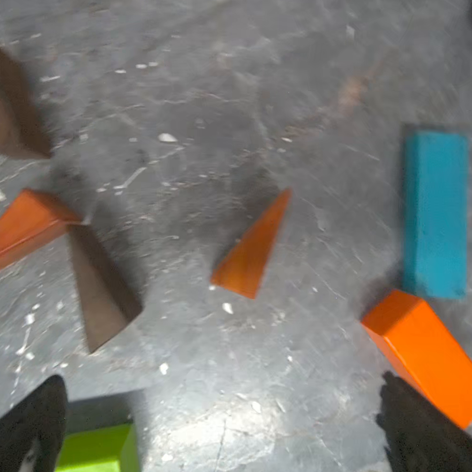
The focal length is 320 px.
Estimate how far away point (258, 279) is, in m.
0.17
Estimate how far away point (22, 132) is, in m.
0.17
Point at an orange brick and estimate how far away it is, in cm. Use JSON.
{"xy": [406, 329], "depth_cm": 16.7}
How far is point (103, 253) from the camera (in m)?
0.19
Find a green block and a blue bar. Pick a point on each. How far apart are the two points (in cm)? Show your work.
Green block: pixel (97, 459), depth ≈ 16.0 cm
Blue bar: pixel (434, 152), depth ≈ 18.8 cm
Offset across the image ≈ 24.0 cm
Depth offset = 18.8 − 16.0 = 2.8 cm
Total distance = √(offset across the image² + depth offset²) = √(24.0² + 2.8²) = 24.2 cm
